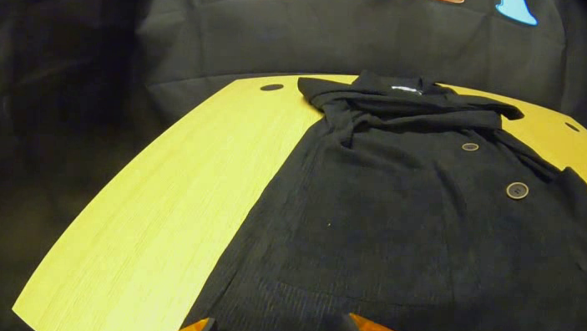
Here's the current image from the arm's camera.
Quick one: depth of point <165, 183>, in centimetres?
25.2 cm
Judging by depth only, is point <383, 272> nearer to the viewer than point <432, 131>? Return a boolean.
true
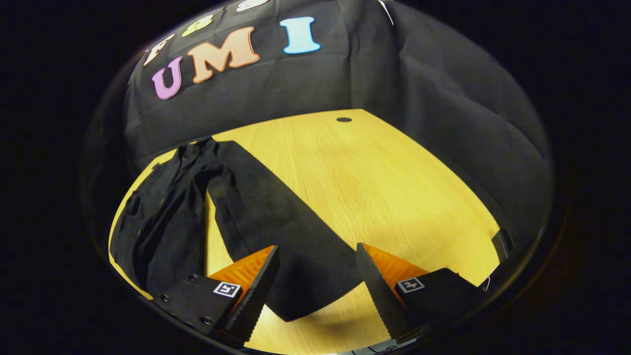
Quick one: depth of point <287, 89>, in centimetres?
56.7 cm
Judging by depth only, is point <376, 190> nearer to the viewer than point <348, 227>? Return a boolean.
false
